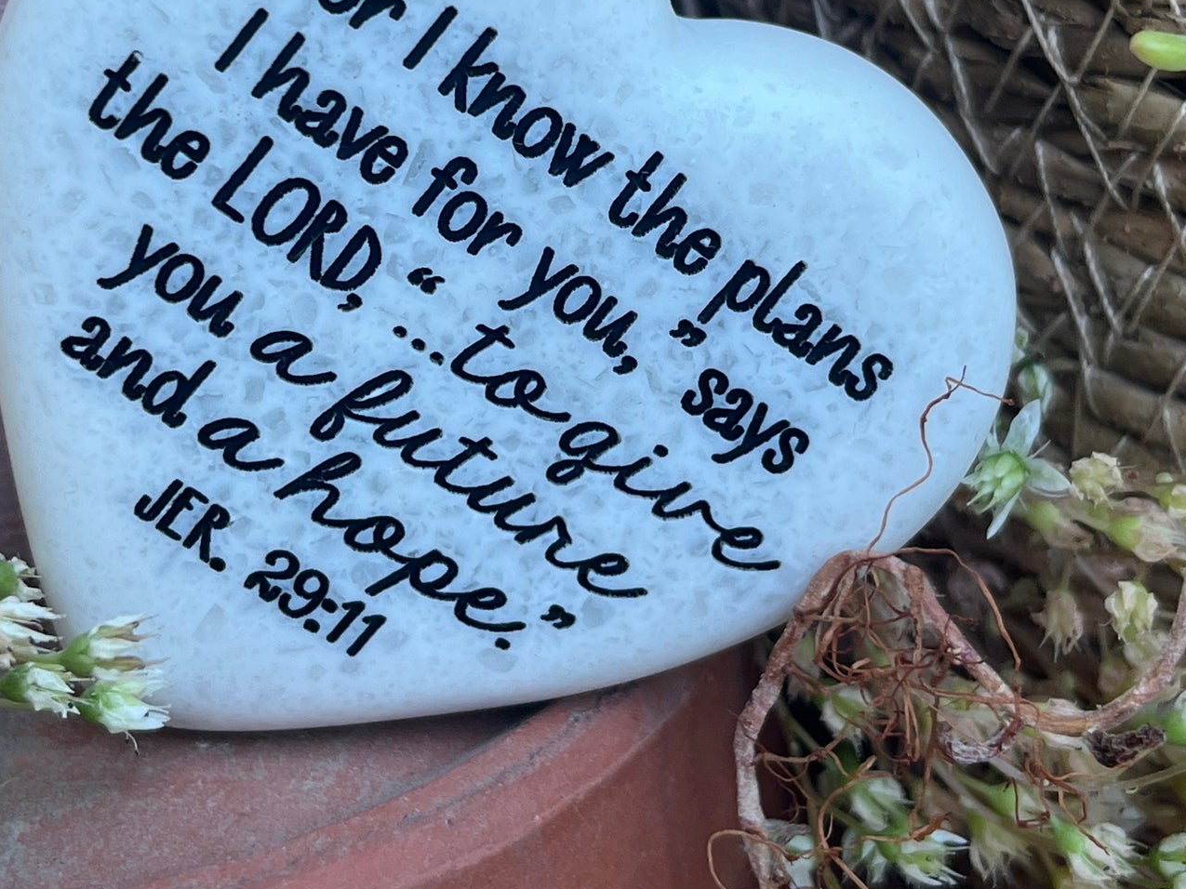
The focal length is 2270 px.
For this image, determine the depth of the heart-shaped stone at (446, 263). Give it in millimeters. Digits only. 191
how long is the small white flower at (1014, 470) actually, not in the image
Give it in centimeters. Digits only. 1.2
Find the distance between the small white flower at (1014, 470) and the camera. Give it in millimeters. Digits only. 199
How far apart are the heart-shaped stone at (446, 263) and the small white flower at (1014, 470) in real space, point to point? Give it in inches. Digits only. 2.1
